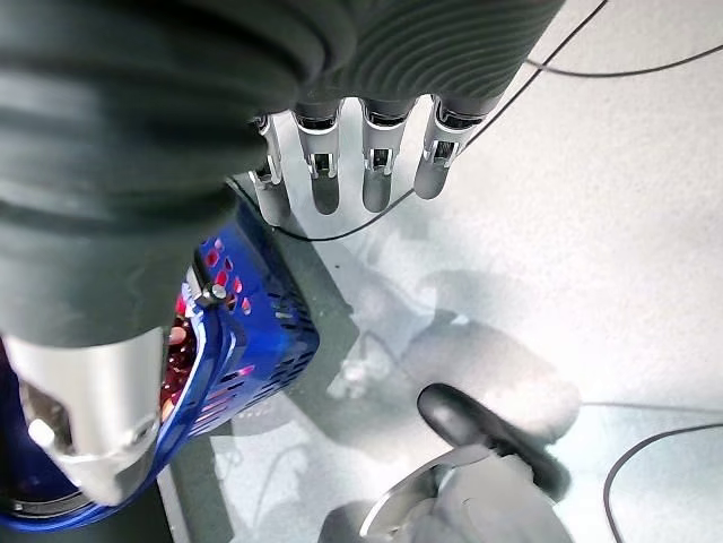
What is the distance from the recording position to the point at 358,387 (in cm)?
59.3

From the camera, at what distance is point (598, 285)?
51.4cm

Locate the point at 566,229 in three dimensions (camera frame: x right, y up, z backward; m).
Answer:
(0.328, 0.095, -0.535)

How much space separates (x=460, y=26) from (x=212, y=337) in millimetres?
231

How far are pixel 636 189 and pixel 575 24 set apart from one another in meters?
0.290

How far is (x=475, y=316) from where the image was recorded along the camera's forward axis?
55.4 centimetres

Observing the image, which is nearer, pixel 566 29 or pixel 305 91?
pixel 305 91

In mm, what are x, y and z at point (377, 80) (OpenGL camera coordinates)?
(8, 54, -91)

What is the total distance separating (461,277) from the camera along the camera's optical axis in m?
0.567

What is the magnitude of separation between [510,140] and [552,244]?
7.11 inches

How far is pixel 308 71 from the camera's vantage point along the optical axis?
64 mm

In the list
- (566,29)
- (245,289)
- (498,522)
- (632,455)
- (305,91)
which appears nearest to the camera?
(305,91)

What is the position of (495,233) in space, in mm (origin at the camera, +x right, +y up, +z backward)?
(234, 93, -561)

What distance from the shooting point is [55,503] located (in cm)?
29.8

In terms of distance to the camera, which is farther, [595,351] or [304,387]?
[304,387]

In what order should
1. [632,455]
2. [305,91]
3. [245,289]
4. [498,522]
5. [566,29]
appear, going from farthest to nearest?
[566,29], [632,455], [245,289], [498,522], [305,91]

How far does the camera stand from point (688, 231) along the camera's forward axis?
0.493 m

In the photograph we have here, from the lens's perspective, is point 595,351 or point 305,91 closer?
point 305,91

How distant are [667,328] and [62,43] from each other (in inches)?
25.42

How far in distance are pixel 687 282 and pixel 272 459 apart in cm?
67.0

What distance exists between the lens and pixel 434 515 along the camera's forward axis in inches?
7.75

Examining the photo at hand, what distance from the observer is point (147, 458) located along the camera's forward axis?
0.076 m

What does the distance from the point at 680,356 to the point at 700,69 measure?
1.367 ft
